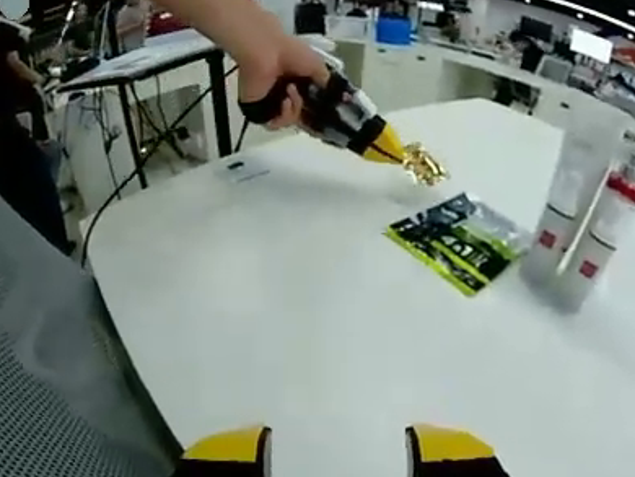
Query: Quick check: how far is the surface at <559, 337> from the surface at <492, 90> in inches?
Result: 147.1 in
Query: Depth estimate for the surface at <559, 337>, please. Use inches.
Result: 9.4 in
Query: Which is farther out, the surface at <419, 18> or the surface at <427, 290>?
Result: the surface at <419, 18>
